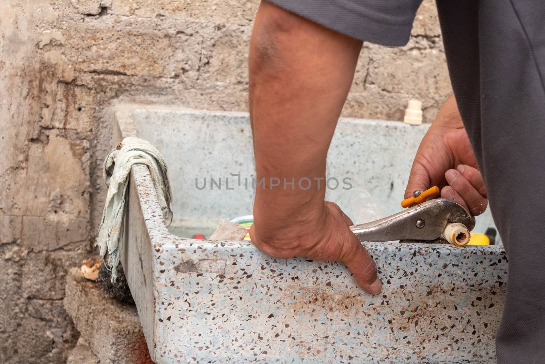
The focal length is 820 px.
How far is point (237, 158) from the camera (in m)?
1.292
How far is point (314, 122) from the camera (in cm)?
62.6
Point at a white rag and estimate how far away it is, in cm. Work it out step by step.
Location: (119, 192)
Opposite edges: (112, 281), (146, 141)
Span in pixels = sqrt((146 - 112)**2 + (281 - 141)**2) = 144 px
Physical span ~ 17.0 cm
Depth = focal length * physical span / span in pixels = 820 * 17.0 / 144 = 96.8 cm
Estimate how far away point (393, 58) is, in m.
1.362
